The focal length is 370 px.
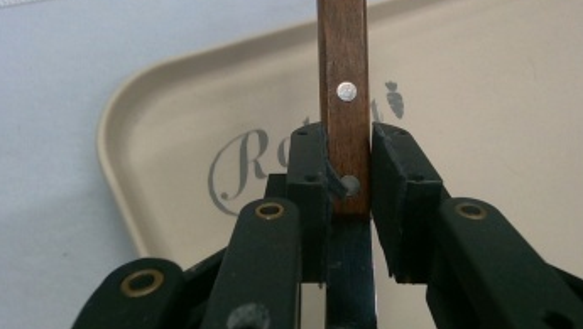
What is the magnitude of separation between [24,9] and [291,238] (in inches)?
6.44

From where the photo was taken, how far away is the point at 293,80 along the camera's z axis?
6.47 inches

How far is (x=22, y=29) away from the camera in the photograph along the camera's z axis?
152 mm

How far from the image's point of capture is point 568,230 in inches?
6.56

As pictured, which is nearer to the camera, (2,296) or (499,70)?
(2,296)

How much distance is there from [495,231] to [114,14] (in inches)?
6.73

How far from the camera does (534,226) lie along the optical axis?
164 mm

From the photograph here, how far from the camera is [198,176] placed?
14.0 cm

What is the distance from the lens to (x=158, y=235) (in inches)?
5.12

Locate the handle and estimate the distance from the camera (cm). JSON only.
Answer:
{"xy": [342, 31], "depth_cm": 9.9}

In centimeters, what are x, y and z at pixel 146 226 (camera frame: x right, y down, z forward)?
(-4.9, 2.1, 12.9)

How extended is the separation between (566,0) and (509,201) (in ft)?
0.568

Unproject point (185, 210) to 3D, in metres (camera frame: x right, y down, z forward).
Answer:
(-0.038, 0.016, 0.135)

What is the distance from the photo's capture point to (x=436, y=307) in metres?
0.074

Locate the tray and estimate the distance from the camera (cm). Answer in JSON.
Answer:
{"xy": [501, 117], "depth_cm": 18.4}

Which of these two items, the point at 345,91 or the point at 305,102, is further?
the point at 305,102

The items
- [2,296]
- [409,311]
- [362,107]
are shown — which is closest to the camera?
[362,107]

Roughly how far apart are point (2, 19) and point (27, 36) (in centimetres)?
1.2

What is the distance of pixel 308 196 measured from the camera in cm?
7.6
